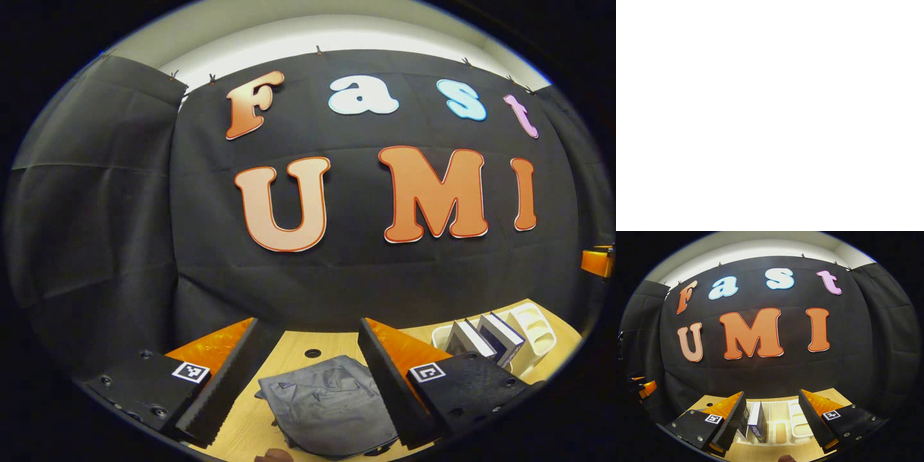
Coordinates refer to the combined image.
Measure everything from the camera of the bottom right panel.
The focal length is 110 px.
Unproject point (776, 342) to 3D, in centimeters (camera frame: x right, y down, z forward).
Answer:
(3.3, -2.5, 57.0)

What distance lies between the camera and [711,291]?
1.726 feet

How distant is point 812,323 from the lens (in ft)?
1.837

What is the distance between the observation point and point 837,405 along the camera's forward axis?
0.075 meters

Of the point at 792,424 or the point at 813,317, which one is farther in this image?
the point at 813,317

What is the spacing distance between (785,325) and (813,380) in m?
0.459

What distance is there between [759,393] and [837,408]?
675mm

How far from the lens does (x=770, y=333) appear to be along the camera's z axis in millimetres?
559

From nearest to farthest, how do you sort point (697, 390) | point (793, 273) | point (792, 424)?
point (792, 424) < point (793, 273) < point (697, 390)

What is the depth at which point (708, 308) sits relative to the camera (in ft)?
1.789

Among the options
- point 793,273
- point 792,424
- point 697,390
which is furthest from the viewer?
point 697,390

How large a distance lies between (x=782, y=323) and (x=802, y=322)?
11.6cm

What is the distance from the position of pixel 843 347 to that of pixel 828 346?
138mm

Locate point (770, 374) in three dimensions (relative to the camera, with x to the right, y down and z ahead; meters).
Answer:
(0.006, 0.198, 0.618)

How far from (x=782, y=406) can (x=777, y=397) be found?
0.988 feet

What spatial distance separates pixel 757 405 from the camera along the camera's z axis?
1.053 feet

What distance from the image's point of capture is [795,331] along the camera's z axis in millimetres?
568

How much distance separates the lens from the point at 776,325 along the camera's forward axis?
0.552 meters

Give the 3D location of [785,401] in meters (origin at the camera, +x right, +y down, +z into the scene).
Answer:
(0.068, 0.270, 0.380)

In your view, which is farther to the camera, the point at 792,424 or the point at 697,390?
the point at 697,390

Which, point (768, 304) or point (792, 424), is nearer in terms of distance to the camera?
point (792, 424)

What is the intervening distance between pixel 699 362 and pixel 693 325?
31.3 cm

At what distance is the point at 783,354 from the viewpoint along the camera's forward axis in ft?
1.939
